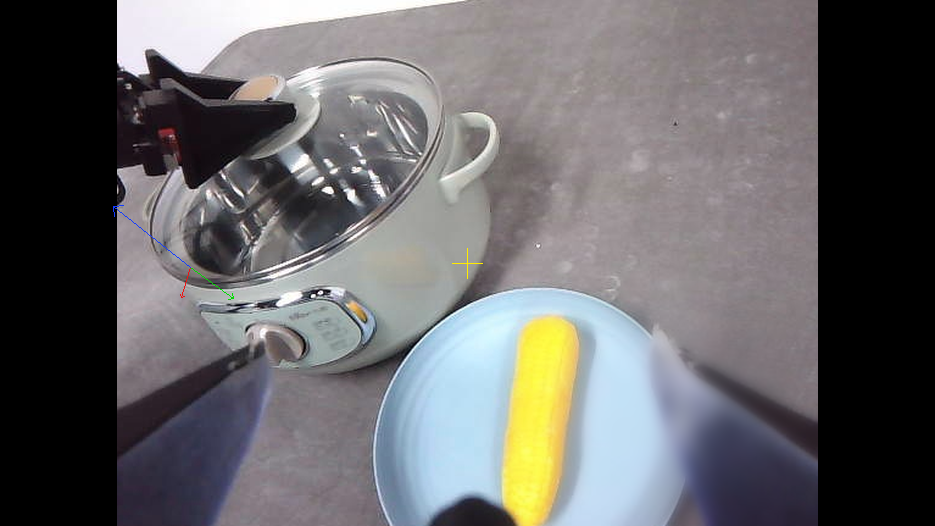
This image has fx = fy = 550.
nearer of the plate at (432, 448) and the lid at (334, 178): plate
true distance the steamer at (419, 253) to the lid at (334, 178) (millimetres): 176
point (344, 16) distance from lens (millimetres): 906
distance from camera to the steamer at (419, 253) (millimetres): 375
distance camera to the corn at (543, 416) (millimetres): 331
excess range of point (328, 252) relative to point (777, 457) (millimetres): 244
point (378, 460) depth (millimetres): 362
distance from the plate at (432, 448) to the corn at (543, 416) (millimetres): 90
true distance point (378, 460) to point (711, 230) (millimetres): 296
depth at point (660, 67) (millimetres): 566
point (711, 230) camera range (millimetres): 424
